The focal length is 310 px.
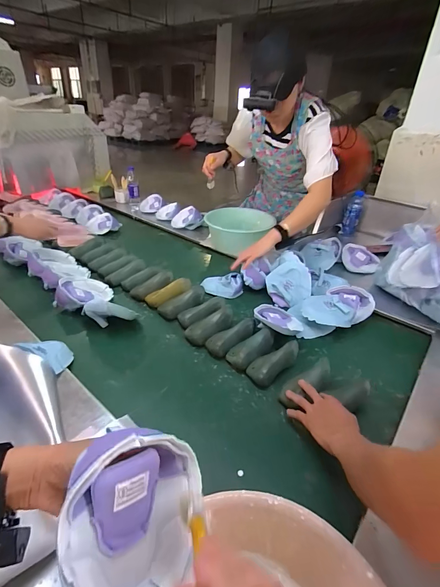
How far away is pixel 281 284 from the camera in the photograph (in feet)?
3.423

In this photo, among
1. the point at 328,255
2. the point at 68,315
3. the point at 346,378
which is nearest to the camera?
the point at 346,378

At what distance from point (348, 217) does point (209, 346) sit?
113.7 centimetres

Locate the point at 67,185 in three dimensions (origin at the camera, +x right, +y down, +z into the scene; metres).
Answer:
(-0.998, -0.705, 1.996)

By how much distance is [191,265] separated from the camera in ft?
4.562

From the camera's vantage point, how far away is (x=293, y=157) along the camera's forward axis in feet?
3.925

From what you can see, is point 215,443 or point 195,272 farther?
point 195,272

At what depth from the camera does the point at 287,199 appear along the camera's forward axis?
146.4cm

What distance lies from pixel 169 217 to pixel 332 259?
0.934 m

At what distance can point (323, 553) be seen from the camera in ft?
1.190

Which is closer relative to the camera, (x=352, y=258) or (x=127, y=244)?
(x=352, y=258)

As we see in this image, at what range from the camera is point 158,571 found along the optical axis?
0.295 meters

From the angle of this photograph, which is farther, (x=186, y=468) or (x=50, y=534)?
(x=50, y=534)

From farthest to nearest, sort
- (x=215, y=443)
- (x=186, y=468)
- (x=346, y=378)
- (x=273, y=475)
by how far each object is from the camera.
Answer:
(x=346, y=378)
(x=215, y=443)
(x=273, y=475)
(x=186, y=468)

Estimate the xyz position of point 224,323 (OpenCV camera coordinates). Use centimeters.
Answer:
(1.2, 8.7, 89.5)

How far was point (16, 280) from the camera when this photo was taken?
115.0 cm

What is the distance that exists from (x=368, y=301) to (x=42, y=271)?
45.16 inches

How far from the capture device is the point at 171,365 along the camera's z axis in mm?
778

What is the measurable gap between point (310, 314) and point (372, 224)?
0.967 m

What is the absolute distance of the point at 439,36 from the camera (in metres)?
1.185

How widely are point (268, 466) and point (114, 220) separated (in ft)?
4.540

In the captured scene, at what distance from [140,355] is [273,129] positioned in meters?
0.994

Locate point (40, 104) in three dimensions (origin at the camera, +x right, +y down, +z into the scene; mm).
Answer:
(-1056, -1115, 1793)
